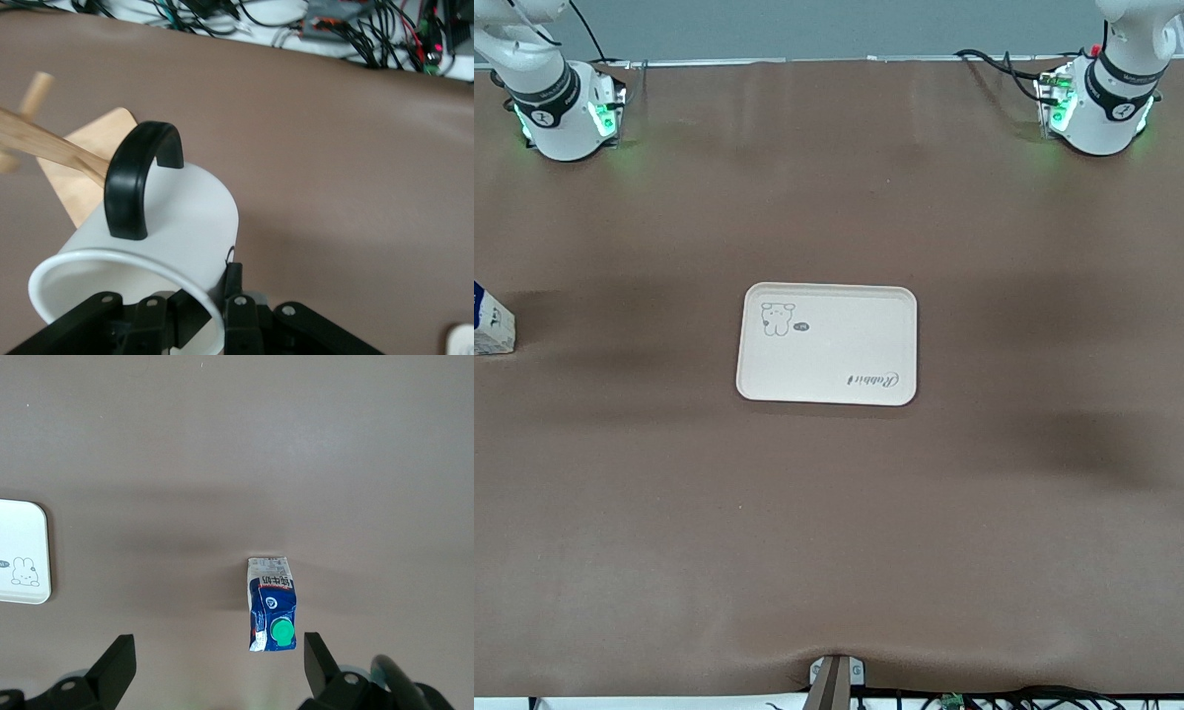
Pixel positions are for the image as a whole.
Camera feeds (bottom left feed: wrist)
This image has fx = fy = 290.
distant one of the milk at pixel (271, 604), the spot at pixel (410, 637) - The spot at pixel (410, 637)
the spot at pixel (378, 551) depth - 56.1 cm
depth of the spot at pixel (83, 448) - 53.4 cm
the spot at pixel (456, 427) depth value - 50.1 cm
